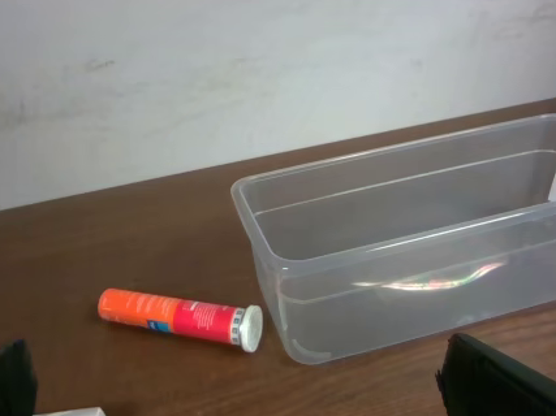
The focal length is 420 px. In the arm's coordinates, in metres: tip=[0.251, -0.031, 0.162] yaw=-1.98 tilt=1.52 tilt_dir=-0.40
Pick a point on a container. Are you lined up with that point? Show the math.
Container: at (421, 235)
Spot straight below the gripper: below the image
Offset right in the image ≈ 0.104 m
Offset up in the image ≈ 0.157 m
Image right, in the arm's axes = (cos(yaw), sin(yaw)) = (cos(-1.98), sin(-1.98)) = (-0.398, -0.917)
Image up, in the arm's axes = (-sin(yaw), cos(yaw)) = (0.917, -0.398)
Move = offset right × image right + offset up × image up = 0.104 × (-0.398, -0.917) + 0.157 × (0.917, -0.398) = (0.103, -0.158) m
Target = tip + move = (0.251, -0.031) + (0.103, -0.158) = (0.354, -0.189) m
Distance to move = √(0.103² + (-0.158)²) = 0.189 m
Lined up (within 0.02 m)? 0.189 ≥ 0.02, so no
